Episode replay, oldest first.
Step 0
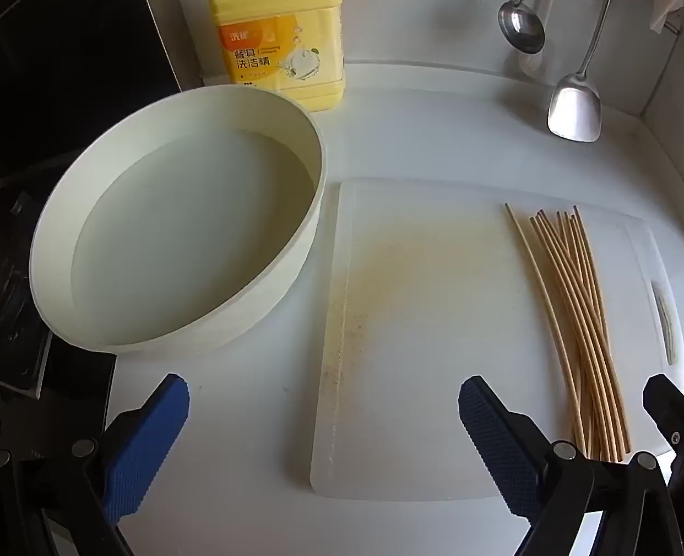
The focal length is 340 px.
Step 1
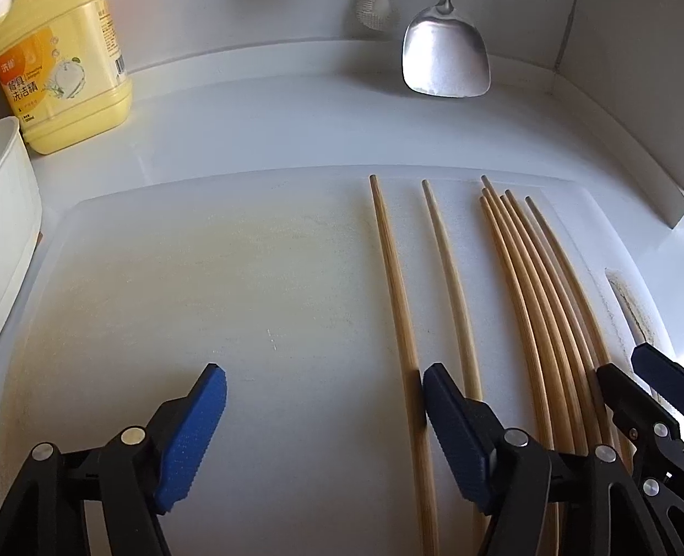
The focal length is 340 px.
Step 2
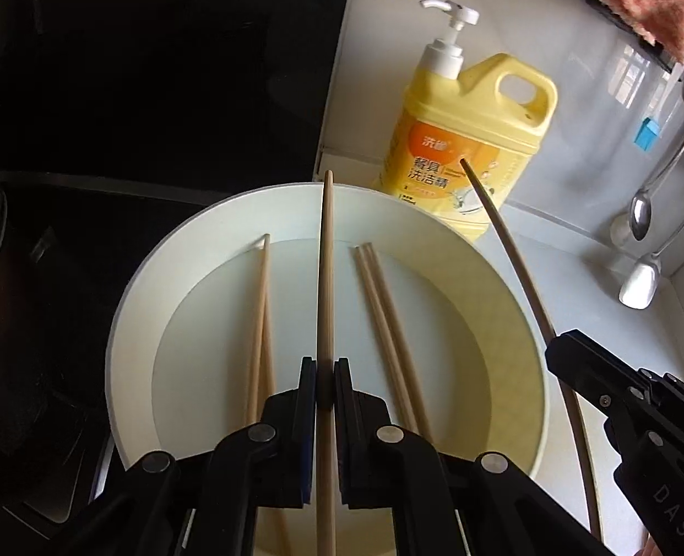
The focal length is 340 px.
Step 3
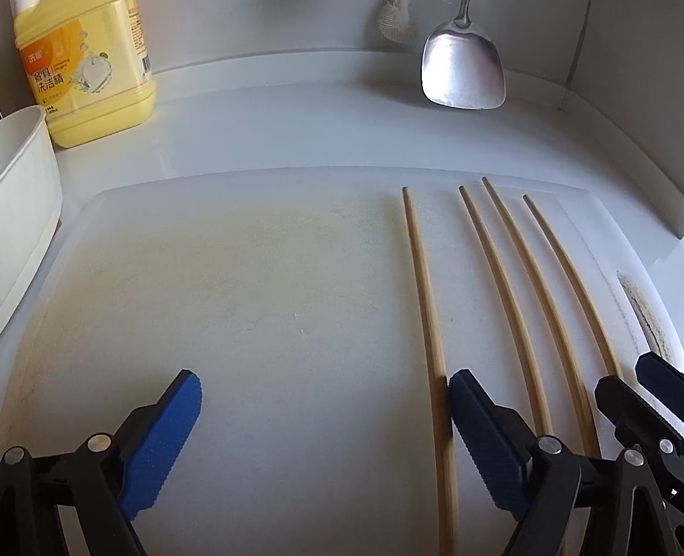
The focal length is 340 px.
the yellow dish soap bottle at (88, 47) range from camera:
7.5 in
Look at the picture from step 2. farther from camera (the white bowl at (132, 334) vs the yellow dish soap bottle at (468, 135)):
the yellow dish soap bottle
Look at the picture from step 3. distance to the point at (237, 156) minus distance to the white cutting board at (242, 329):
3.9 in
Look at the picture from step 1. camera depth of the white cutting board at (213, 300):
5.6 in
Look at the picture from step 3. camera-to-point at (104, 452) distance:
2.3 in
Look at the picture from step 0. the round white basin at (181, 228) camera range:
11.1 in
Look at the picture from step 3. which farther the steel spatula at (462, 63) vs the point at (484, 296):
the steel spatula at (462, 63)
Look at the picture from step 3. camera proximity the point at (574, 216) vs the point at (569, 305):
the point at (569, 305)
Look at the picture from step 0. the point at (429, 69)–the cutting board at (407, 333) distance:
14.3 in
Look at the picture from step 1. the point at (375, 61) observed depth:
12.7 in
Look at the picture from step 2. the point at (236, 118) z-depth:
10.7 in
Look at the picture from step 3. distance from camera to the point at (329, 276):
5.9 in
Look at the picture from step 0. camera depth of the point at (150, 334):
9.2 in
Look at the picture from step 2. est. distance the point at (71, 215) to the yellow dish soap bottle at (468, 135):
16.8 in
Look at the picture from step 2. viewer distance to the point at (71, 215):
11.7 in
